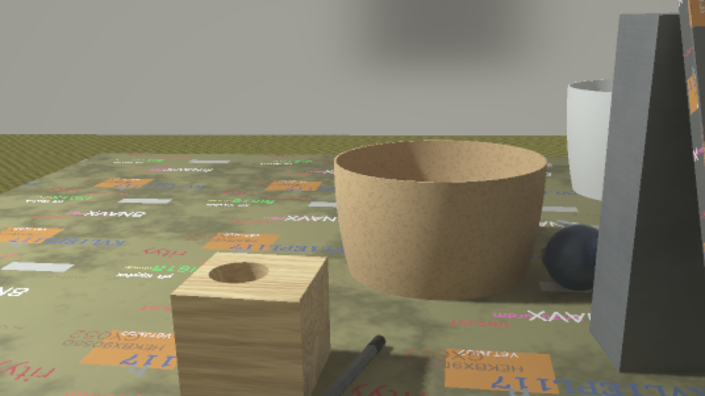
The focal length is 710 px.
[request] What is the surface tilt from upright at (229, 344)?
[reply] 0°.
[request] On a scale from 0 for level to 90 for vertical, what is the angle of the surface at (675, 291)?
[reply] 90°.
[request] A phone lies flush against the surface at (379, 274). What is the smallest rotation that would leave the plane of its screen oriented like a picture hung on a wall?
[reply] 12°.
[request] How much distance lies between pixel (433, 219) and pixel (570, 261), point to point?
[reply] 0.09 m.
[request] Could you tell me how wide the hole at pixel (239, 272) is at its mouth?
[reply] 0.03 m.
